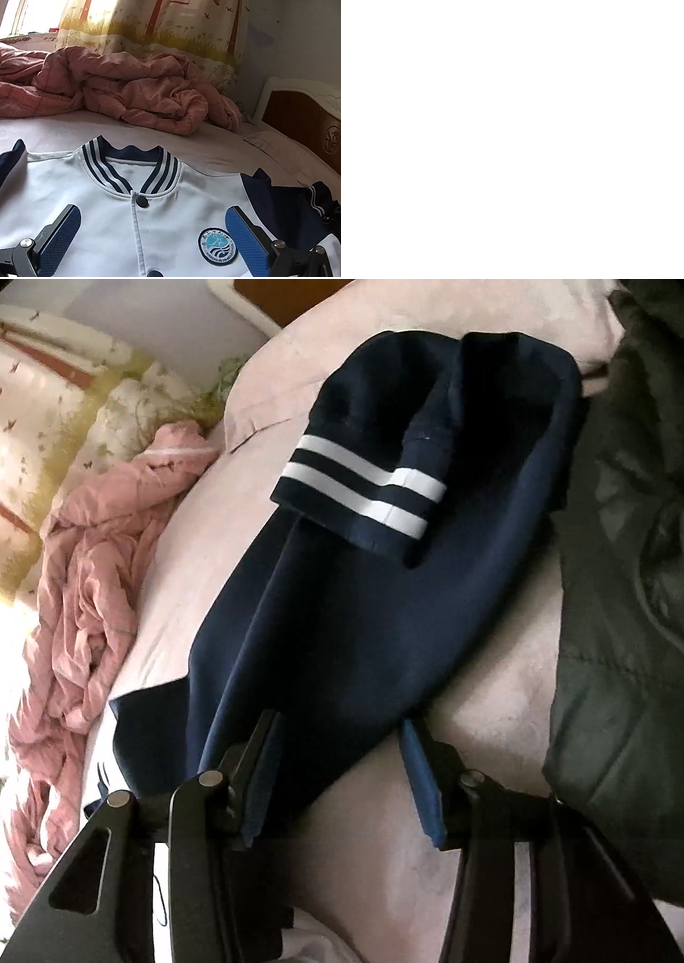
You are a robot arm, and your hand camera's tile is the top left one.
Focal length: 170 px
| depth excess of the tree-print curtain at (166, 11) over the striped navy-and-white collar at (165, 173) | 57.4 centimetres |
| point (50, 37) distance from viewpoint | 81.0 centimetres |
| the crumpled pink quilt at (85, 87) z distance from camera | 51.2 centimetres |
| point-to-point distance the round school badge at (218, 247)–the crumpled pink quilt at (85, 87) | 57.3 centimetres |
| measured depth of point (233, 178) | 35.5 centimetres |
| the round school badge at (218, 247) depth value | 18.4 centimetres |
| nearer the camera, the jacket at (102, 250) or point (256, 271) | point (256, 271) |
